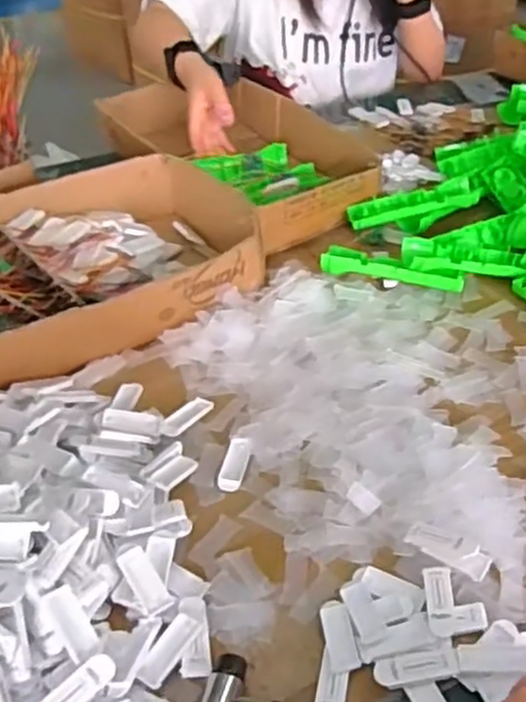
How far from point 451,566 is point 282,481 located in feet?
0.542

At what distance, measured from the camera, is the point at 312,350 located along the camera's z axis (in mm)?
739

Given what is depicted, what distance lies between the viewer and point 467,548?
52.5 cm

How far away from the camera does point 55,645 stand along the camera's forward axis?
0.499 meters

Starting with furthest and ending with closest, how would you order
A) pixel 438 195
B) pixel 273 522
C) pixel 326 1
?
pixel 326 1
pixel 438 195
pixel 273 522

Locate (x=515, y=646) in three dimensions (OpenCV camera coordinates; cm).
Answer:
(17.8, 20.9, 47.5)

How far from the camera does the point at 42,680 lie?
491 millimetres

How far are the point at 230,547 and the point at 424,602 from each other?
16.3cm

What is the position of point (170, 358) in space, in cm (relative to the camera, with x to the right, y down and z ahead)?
(-9.2, 1.0, 76.8)

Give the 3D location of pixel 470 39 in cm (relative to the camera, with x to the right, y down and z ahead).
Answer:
(74.3, -109.4, 258.5)

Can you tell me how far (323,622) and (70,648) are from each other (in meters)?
0.173

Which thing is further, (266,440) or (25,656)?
(266,440)

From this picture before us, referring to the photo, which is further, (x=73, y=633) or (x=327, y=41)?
(x=327, y=41)

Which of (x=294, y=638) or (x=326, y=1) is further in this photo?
(x=326, y=1)

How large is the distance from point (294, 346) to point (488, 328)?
8.59 inches

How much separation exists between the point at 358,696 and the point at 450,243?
550 mm

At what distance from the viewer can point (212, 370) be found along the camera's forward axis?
74.2 cm

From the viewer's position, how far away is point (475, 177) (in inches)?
38.33

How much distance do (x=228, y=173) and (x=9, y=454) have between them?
1.924 ft

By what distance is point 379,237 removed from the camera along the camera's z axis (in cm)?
93.4

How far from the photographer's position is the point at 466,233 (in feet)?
2.861

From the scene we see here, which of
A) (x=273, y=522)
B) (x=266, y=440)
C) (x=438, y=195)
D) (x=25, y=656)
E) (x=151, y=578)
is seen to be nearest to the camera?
(x=25, y=656)

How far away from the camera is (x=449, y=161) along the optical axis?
1.019 m
